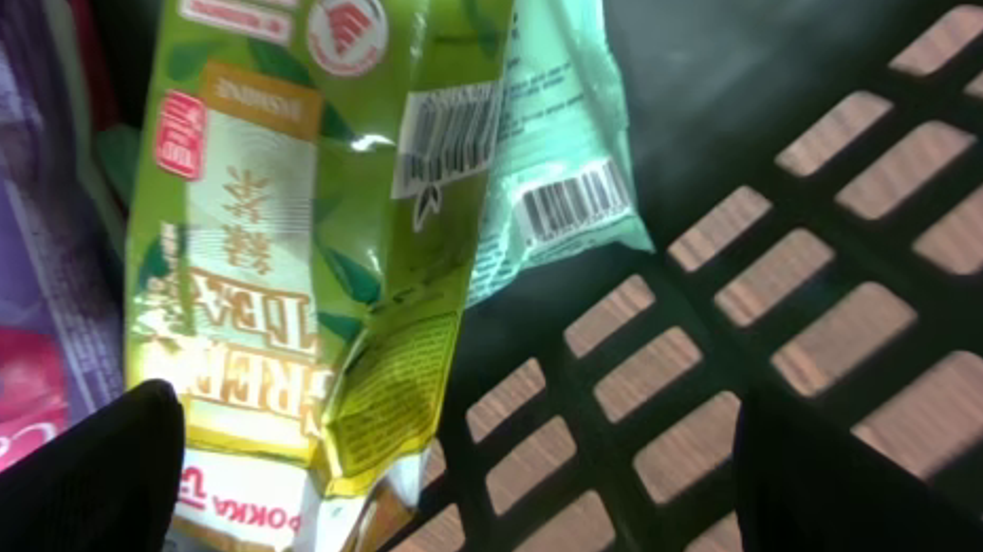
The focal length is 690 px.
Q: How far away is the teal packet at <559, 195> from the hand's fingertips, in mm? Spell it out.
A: Eighty-four millimetres.
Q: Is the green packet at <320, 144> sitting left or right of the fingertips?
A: Left.
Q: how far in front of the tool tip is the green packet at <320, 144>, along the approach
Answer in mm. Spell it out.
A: Thirty-eight millimetres.
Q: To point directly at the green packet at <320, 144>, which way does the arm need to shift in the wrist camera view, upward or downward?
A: Up.
